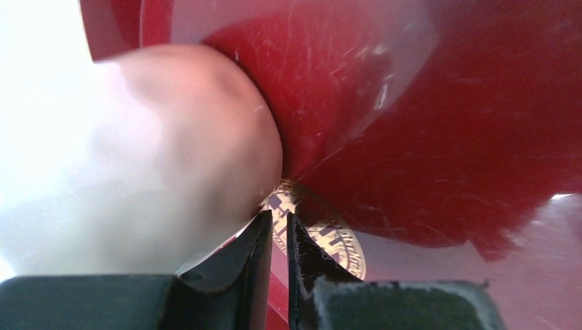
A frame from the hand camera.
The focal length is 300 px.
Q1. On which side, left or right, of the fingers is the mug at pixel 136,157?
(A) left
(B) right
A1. A

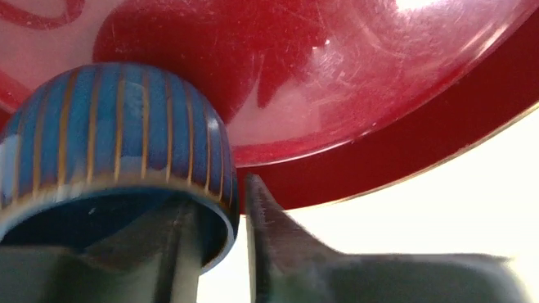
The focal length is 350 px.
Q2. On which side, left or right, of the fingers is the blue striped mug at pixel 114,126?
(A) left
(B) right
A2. A

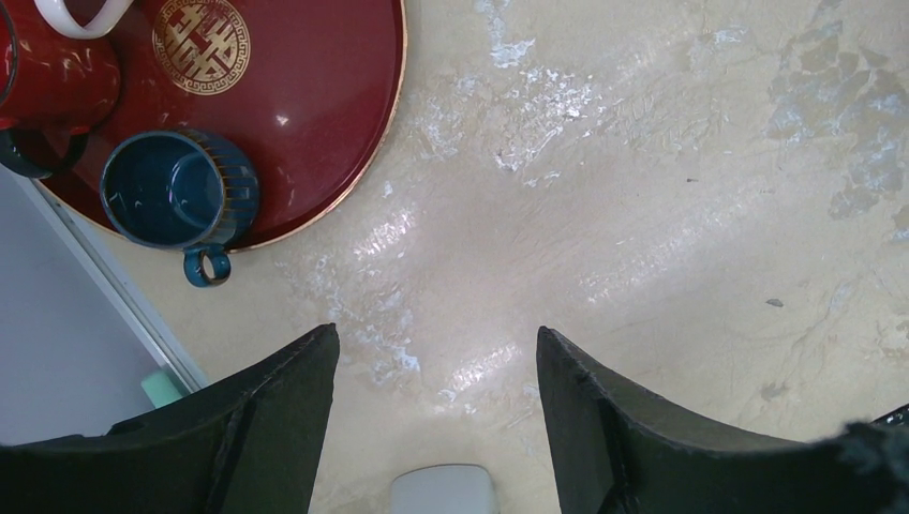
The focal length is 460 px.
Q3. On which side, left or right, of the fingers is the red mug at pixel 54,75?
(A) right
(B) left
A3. B

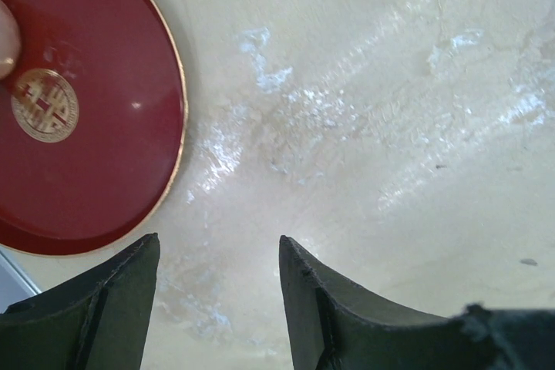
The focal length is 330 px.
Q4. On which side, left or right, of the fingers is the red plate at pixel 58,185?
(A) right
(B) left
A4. B

